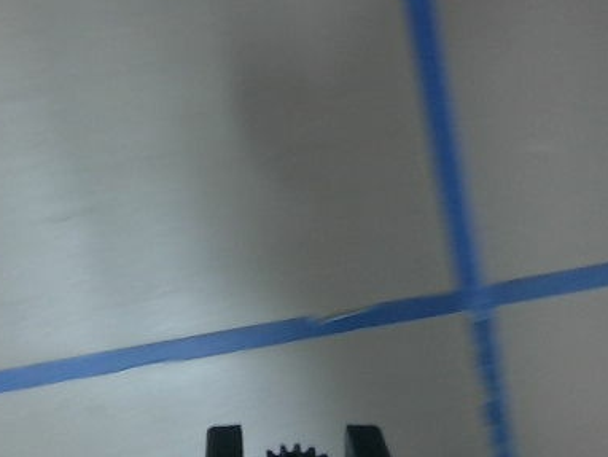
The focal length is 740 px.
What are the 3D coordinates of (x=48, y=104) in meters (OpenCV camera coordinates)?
(-0.093, -0.045, 0.261)

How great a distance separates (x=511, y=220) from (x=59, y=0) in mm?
184

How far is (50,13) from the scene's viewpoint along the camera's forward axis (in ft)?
0.826

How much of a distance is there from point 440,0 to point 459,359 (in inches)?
5.43

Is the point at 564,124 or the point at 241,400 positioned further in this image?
the point at 241,400

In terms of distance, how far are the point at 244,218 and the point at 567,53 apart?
0.425ft

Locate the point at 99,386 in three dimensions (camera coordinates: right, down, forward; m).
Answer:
(-0.083, 0.064, 0.296)

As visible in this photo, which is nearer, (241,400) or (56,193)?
(56,193)

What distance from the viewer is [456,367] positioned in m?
0.303

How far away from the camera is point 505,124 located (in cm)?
27.5

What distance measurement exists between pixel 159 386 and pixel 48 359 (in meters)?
0.046

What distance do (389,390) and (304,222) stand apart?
7.9cm

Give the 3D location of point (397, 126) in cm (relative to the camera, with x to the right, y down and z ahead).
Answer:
(3.4, -3.7, 27.2)

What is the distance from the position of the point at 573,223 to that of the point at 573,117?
40 mm

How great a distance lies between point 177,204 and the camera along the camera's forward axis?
275mm

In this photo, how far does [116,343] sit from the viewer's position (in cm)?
29.1

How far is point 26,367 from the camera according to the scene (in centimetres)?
29.1

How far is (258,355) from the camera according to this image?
0.971 feet

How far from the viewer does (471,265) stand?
290 mm

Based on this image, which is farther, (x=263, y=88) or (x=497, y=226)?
(x=497, y=226)

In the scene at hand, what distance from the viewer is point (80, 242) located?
0.910 feet
